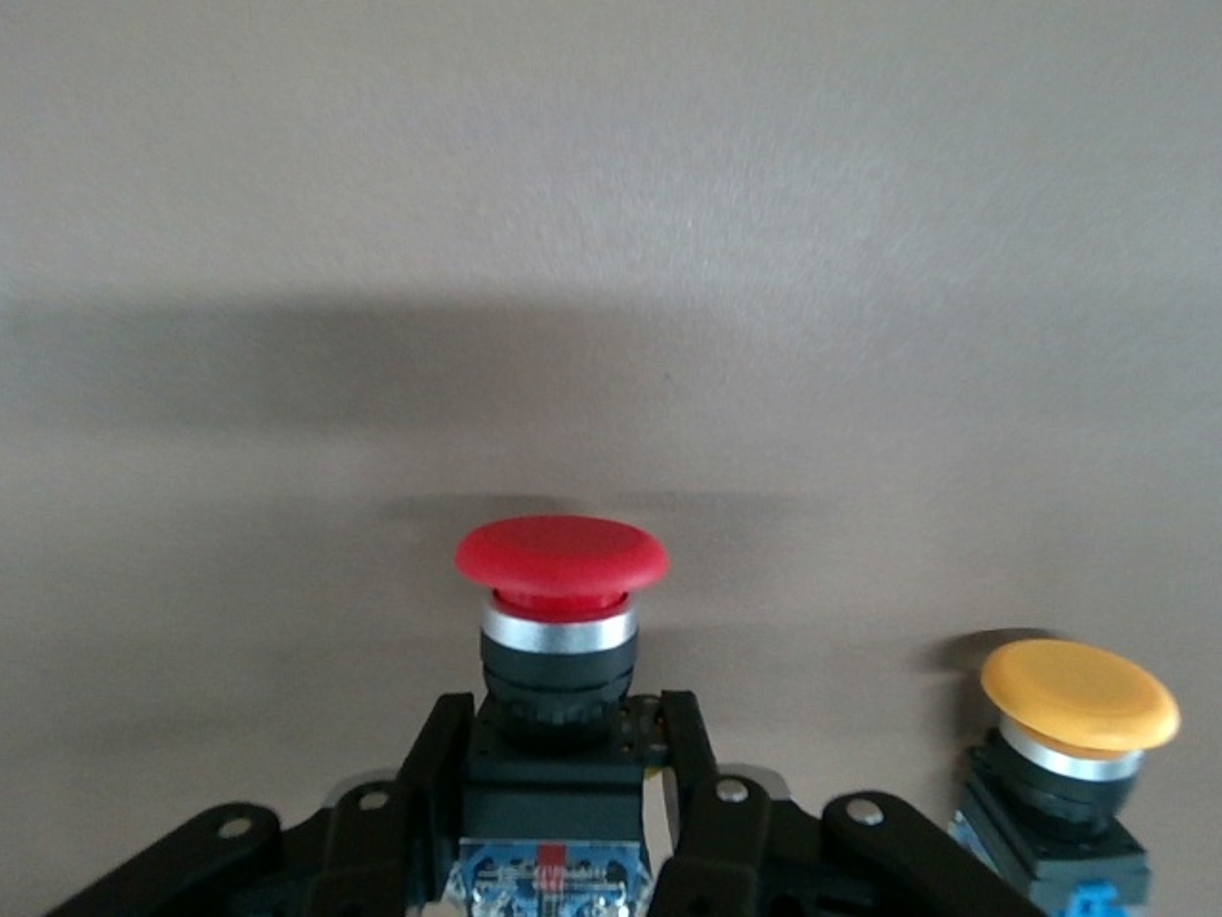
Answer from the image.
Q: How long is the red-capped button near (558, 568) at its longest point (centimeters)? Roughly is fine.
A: 4 cm
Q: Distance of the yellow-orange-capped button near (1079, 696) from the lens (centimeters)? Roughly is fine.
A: 17 cm
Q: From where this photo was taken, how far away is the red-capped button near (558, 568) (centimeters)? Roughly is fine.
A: 13 cm
